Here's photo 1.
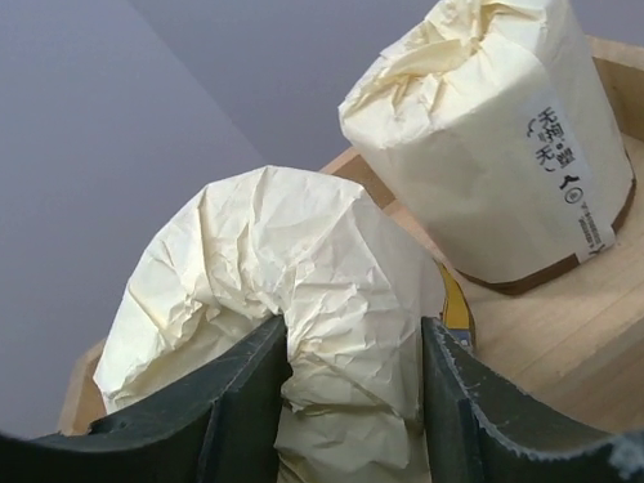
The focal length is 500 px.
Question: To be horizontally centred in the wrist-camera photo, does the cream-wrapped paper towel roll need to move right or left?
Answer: left

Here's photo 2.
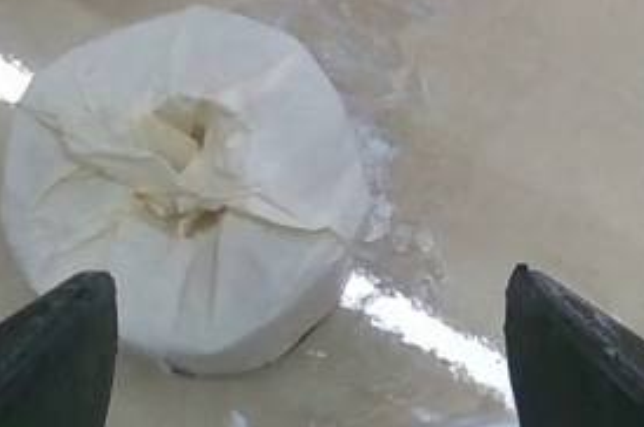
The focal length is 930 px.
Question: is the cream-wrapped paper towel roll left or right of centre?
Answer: left

